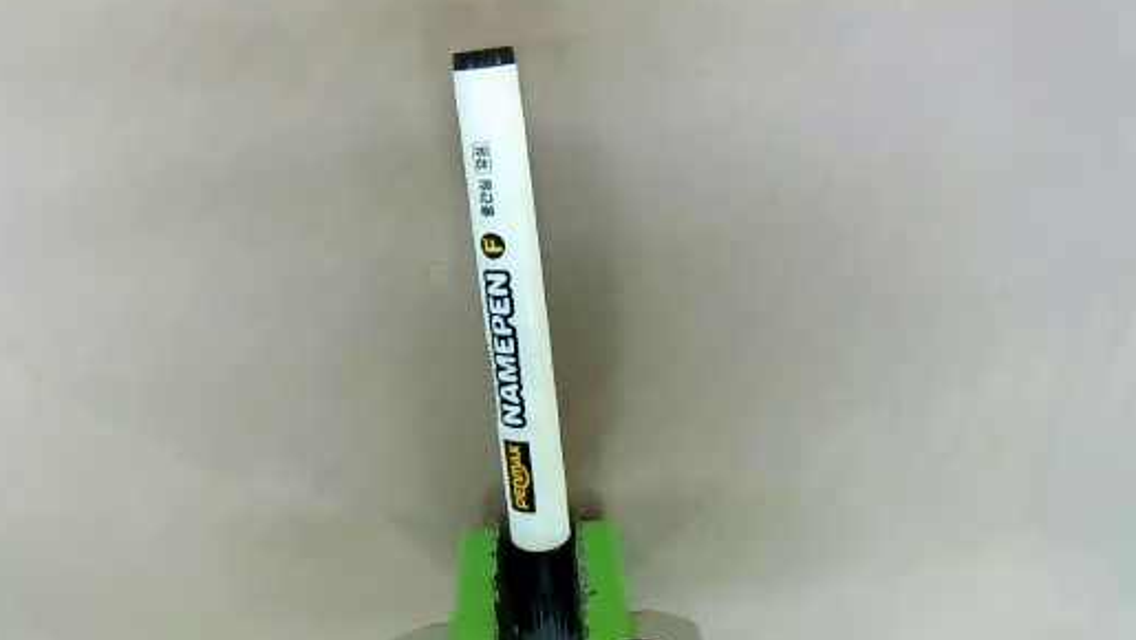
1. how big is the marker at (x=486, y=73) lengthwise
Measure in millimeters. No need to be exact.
around 83 mm
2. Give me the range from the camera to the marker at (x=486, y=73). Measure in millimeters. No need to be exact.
around 115 mm
